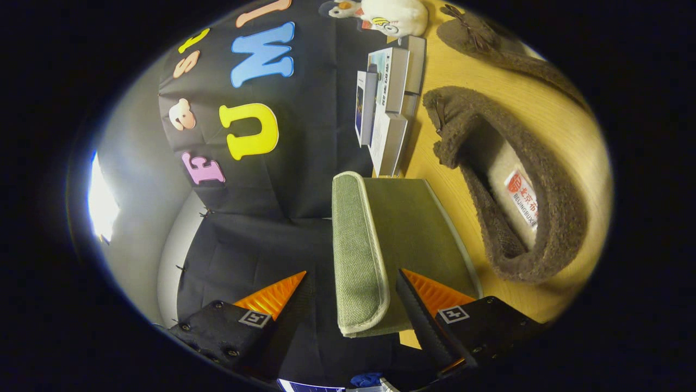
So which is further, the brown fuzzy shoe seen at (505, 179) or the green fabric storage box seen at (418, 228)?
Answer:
The green fabric storage box
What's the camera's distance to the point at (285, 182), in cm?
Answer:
94cm
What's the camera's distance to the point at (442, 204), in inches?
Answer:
10in
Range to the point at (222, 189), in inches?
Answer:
39in
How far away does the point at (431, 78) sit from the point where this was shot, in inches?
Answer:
8in
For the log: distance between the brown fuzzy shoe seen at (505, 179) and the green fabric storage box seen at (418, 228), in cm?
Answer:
13cm
